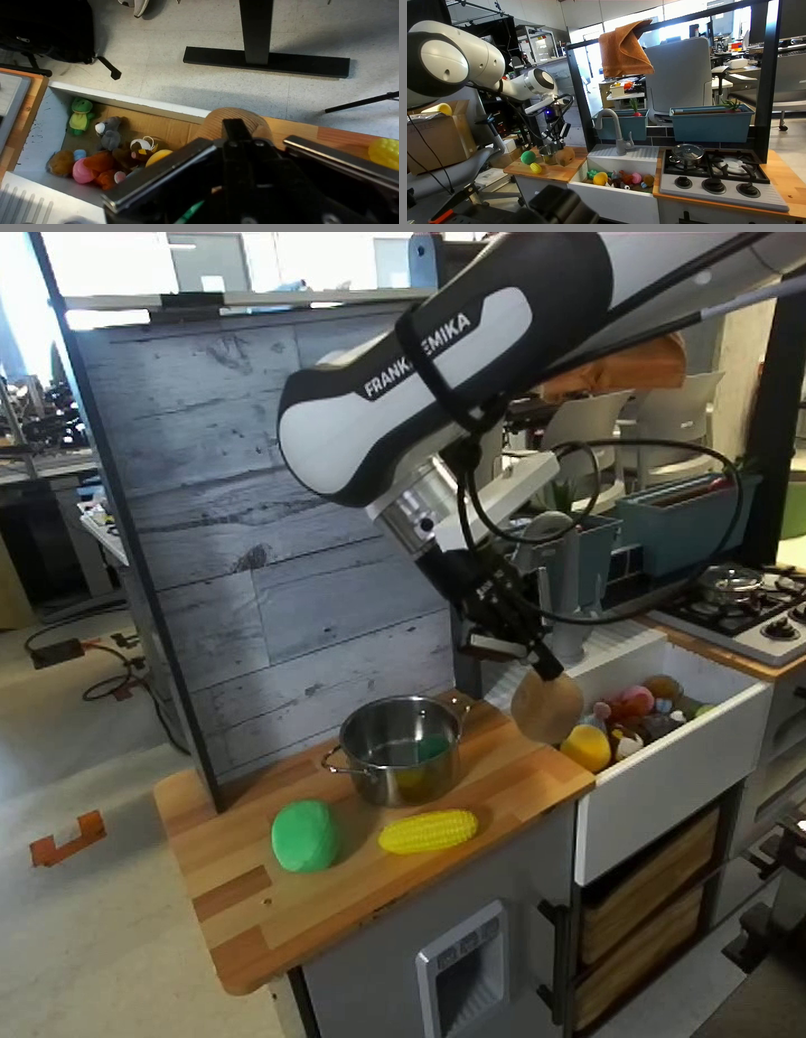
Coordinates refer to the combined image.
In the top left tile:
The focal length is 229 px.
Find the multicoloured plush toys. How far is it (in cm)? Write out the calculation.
Pixel: (99, 162)
Edge pixels: (74, 177), (113, 168)
Size in pixels = √((113 − 74)² + (177 − 168)²) = 40 px
Physical size ≈ 7.2 cm
Depth = focal length × physical size / size in pixels = 229 × 7.2 / 40 = 41.2 cm
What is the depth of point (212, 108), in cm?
90.5
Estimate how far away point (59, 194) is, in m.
0.337
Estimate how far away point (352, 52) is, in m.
0.850
